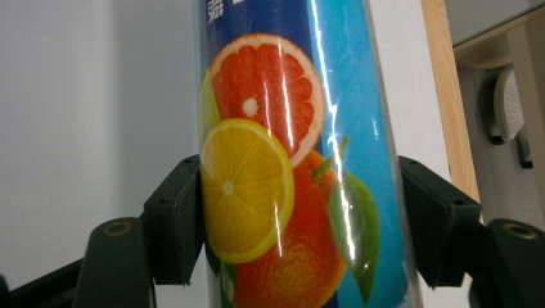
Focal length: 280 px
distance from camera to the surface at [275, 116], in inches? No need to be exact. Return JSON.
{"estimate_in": 3}
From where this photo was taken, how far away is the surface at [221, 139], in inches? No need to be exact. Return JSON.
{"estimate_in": 3}
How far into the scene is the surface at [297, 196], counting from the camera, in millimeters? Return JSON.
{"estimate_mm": 64}
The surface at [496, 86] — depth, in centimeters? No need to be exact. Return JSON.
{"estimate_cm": 149}
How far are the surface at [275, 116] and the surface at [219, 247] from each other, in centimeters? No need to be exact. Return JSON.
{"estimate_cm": 4}
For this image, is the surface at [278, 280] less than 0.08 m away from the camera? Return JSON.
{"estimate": true}
